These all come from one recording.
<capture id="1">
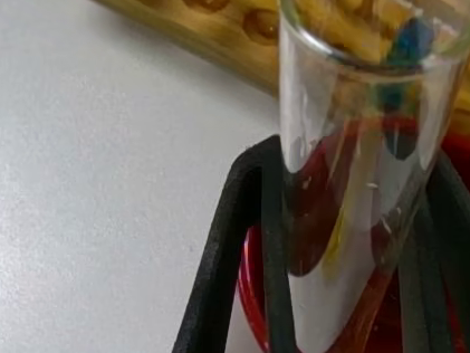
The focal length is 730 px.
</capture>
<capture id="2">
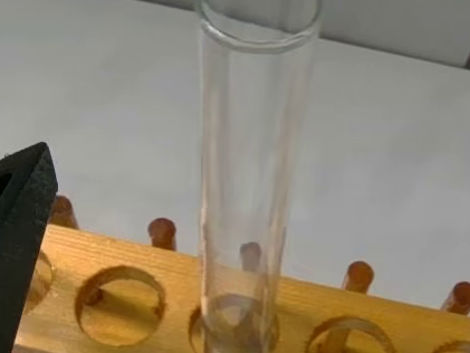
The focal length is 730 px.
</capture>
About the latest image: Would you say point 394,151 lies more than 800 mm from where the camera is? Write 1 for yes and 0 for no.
0
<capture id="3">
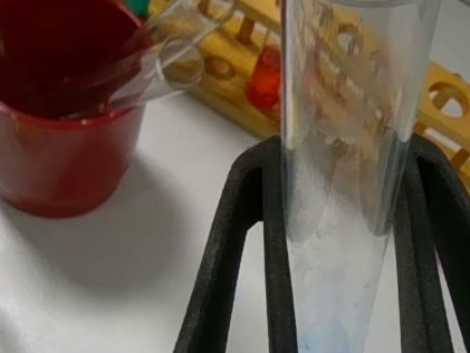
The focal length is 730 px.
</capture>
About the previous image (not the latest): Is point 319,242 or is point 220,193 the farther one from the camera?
point 319,242
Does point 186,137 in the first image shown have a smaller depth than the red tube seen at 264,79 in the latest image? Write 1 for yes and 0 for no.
1
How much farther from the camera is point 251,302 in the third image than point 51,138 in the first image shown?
91 mm
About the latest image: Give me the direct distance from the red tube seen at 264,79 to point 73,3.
118 mm
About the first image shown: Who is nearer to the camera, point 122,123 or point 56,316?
point 56,316
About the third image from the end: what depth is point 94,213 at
265 mm
